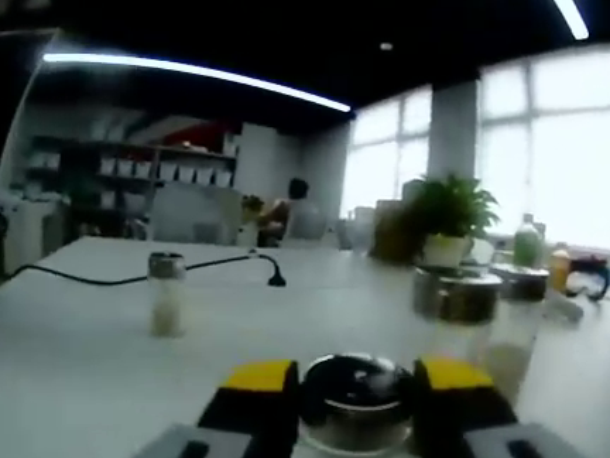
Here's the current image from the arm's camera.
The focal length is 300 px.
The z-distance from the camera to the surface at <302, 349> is 30.9 cm.
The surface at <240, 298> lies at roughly 47.7 cm from the camera.
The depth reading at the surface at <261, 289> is 55.8 cm.
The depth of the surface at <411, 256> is 108.2 cm.
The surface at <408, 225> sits 104.2 cm from the camera.
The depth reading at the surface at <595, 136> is 137.7 cm.
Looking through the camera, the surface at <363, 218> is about 133.0 cm away.
